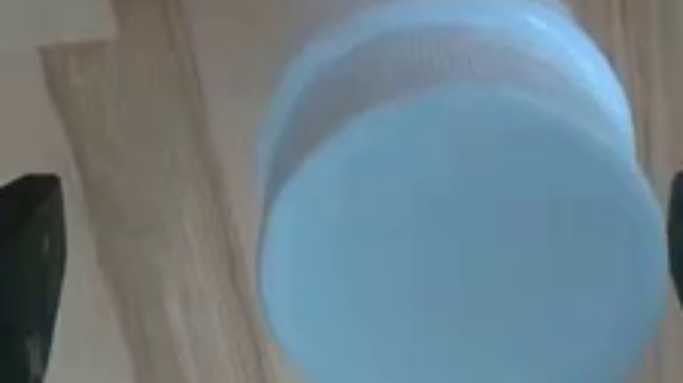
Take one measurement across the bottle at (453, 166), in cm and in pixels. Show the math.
Real size ≈ 3.3 cm
Endpoints: (259, 171), (642, 162)
Size in the image = sqrt((642 - 259)^2 + (171 - 162)^2) = 383 px
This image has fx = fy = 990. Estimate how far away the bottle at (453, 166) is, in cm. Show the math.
Distance = focal length * real size / size in the image = 990 * 3.3 / 383 = 8.5 cm
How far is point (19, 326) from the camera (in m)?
0.091
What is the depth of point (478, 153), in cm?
8.0
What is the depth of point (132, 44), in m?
0.154
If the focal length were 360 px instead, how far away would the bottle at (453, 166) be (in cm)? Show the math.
Distance = focal length * real size / size in the image = 360 * 3.3 / 383 = 3.1 cm
